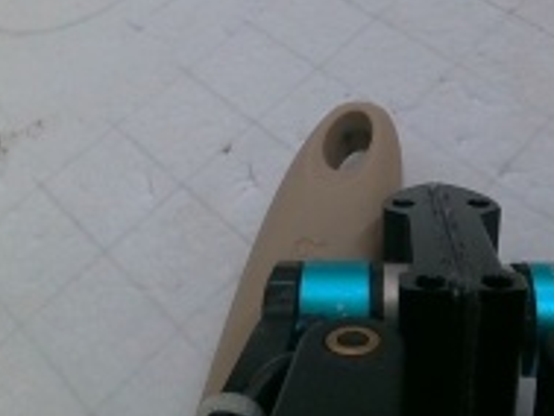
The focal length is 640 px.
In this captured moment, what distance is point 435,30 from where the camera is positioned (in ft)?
0.459

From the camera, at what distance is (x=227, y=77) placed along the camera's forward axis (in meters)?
0.145

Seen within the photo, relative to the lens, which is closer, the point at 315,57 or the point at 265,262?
the point at 265,262

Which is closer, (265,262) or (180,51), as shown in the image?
(265,262)

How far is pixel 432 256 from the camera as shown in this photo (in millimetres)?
76

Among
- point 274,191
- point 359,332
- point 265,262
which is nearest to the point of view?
point 359,332

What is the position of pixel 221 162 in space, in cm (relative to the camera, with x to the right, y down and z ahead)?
(-1.1, -0.9, 13.3)

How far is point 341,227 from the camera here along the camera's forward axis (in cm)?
9.6

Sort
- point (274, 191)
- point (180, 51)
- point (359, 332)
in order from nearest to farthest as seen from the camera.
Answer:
point (359, 332)
point (274, 191)
point (180, 51)

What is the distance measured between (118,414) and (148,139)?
2.27 inches

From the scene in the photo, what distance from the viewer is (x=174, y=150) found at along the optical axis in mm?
137

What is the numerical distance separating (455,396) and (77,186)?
0.094 m

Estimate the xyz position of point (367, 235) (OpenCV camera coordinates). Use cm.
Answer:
(1.4, 0.4, 9.4)

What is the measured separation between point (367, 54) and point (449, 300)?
8.4 centimetres

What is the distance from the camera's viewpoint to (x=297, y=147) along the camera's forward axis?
5.16 inches

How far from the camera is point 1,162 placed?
0.146 metres

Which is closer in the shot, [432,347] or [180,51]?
[432,347]

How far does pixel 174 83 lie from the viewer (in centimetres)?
14.8

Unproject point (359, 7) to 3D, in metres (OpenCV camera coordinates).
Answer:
(0.020, -0.047, 0.149)

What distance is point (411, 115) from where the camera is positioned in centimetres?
12.9

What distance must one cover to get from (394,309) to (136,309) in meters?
0.060

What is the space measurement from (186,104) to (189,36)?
21 mm
